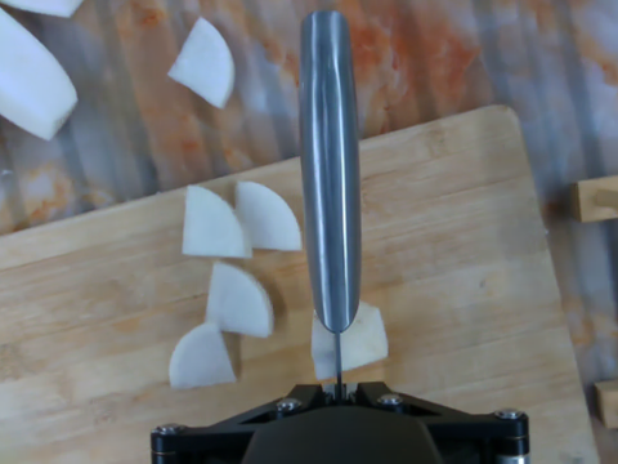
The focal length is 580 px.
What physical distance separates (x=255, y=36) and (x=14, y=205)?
0.169 m

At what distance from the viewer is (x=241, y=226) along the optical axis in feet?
1.004

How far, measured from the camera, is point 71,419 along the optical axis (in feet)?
1.102

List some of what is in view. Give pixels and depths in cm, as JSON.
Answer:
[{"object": "white radish", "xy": [237, 299], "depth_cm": 31.2}]

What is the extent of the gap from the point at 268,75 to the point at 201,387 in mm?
176

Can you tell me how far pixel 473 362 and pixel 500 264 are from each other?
0.055 metres

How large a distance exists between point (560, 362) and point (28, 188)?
1.025 ft

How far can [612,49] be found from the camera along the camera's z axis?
0.303 meters

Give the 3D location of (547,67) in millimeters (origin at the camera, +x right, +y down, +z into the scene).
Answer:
(128, -88, 308)

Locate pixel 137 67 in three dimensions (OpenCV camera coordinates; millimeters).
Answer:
(-95, -91, 333)

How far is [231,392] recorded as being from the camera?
32.4cm

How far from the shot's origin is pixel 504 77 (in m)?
0.311

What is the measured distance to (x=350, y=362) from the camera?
0.287m

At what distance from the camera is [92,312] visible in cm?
33.0

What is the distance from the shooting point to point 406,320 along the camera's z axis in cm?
31.0

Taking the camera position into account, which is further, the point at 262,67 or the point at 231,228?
the point at 262,67
